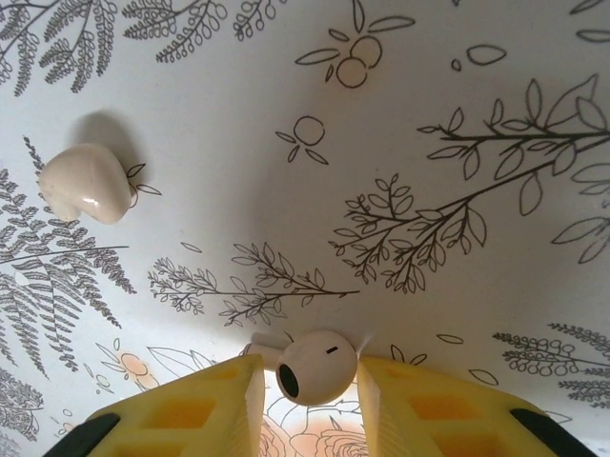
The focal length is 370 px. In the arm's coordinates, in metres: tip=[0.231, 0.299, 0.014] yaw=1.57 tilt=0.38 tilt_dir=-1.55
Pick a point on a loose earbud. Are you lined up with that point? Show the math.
Loose earbud: at (86, 184)
Going straight down, the gripper lands at: (312, 369)
Gap right in the image: about -0.045 m
Gap up in the image: about 0.049 m
Image right, in the arm's axes = (cos(yaw), sin(yaw)) = (cos(1.57), sin(1.57)) = (0.001, 1.000)
Image up, in the arm's axes = (-sin(yaw), cos(yaw)) = (-1.000, 0.001)
Move = gap right * image right + gap up * image up = -0.045 * (0.001, 1.000) + 0.049 * (-1.000, 0.001) = (-0.049, -0.045) m
Target = tip + move = (0.231, 0.299) + (-0.049, -0.045) = (0.182, 0.254) m
Length of the move = sqrt((-0.049)^2 + (-0.045)^2) = 0.067 m
Lined up (within 0.02 m)? 0.067 >= 0.02, so no
